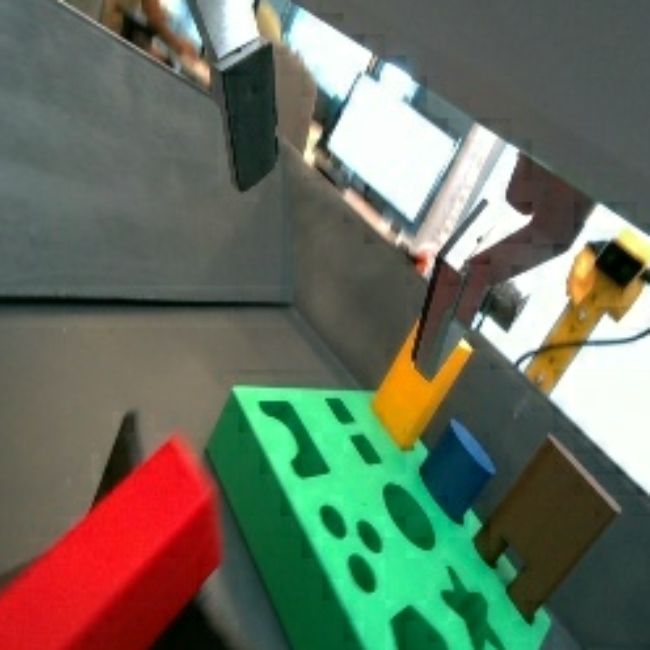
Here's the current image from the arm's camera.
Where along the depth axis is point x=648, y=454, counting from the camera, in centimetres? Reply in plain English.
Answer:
Point x=648, y=454 has a depth from the camera of 194.1 cm.
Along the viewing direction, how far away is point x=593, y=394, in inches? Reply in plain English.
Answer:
The distance between the lens and point x=593, y=394 is 83.3 in.
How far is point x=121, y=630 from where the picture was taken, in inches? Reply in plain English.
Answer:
Measured from the camera, point x=121, y=630 is 5.3 in away.
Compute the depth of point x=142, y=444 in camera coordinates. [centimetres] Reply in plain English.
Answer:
The estimated depth of point x=142, y=444 from the camera is 20.3 cm.
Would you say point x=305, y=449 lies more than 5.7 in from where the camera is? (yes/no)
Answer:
yes
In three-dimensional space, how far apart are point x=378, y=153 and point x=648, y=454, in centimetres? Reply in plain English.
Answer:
As the crow flies, point x=378, y=153 to point x=648, y=454 is 175.6 cm.
